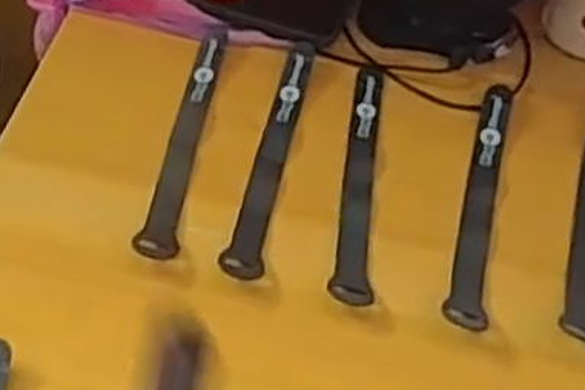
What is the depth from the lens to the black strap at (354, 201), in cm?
61.7
